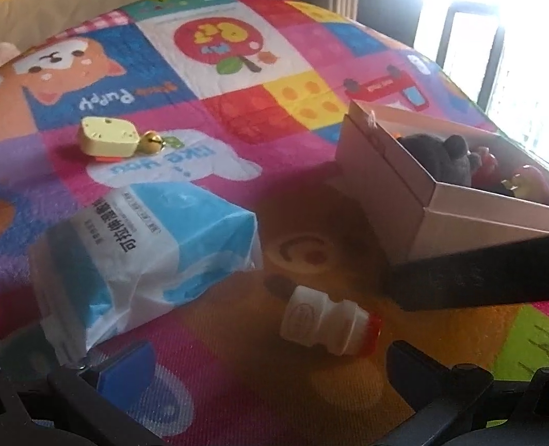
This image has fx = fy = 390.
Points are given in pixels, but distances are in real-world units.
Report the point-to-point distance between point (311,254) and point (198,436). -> around 5.6 inches
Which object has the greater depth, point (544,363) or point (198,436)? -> point (544,363)
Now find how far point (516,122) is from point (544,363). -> around 115.5 inches
